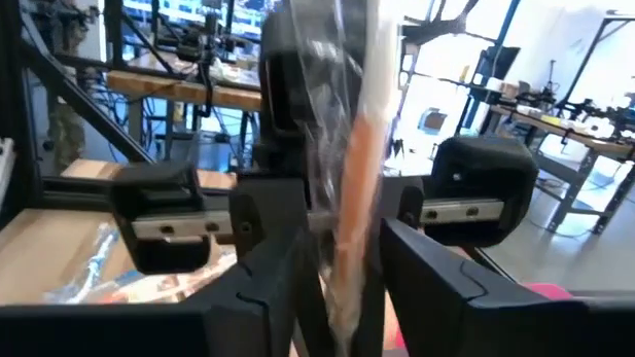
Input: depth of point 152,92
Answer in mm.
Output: ~1321 millimetres
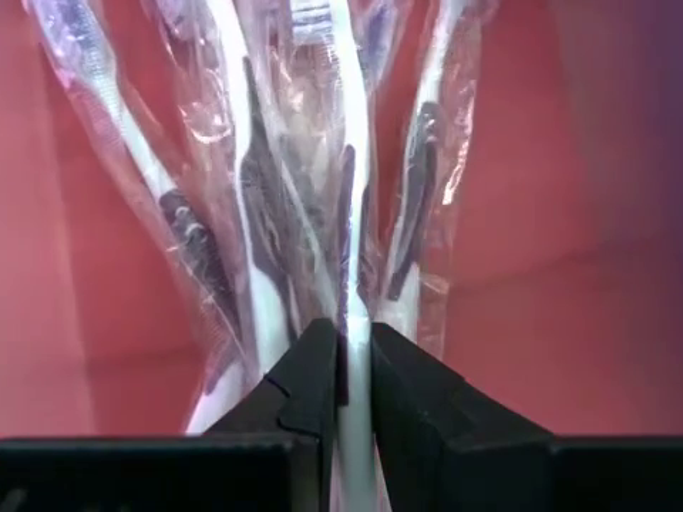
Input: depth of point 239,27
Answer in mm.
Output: ~116 millimetres
